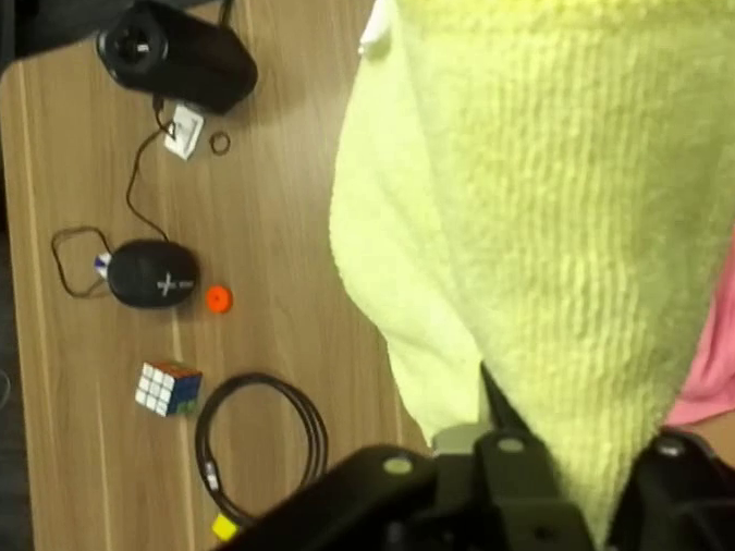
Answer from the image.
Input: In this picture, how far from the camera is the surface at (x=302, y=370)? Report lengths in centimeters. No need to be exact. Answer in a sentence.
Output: The distance from the camera to the surface at (x=302, y=370) is 106 centimeters.
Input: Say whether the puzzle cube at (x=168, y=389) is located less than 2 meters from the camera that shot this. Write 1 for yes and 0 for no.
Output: 1
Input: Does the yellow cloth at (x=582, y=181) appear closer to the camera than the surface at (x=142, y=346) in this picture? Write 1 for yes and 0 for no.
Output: 1
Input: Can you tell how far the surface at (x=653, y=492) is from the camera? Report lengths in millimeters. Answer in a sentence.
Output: From the viewpoint of this photo, the surface at (x=653, y=492) is 116 millimeters away.
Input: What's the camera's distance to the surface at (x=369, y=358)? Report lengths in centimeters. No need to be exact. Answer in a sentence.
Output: The camera sees the surface at (x=369, y=358) at a depth of 101 centimeters.
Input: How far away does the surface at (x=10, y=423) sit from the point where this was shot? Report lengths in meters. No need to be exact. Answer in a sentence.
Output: Measured from the camera, the surface at (x=10, y=423) is 2.46 meters away.
